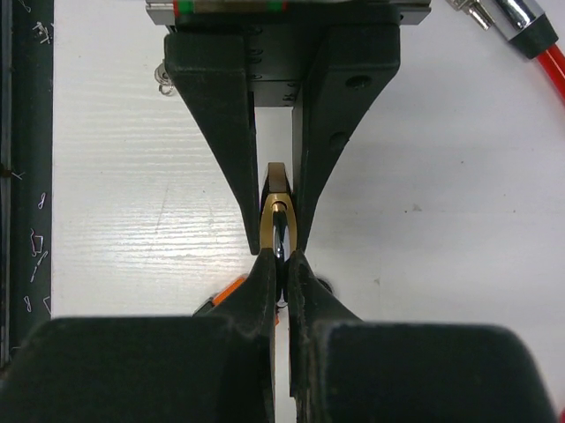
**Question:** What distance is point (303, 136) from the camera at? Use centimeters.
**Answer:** That's 12.9 centimeters.

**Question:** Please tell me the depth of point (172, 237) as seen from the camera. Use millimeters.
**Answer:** Its depth is about 249 millimeters.

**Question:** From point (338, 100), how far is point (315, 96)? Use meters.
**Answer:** It comes to 0.007 meters.

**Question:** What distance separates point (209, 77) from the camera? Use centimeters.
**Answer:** It's 9.3 centimeters away.

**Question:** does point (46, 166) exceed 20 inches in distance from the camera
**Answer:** no

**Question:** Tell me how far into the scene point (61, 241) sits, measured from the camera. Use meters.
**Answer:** The depth is 0.247 meters.

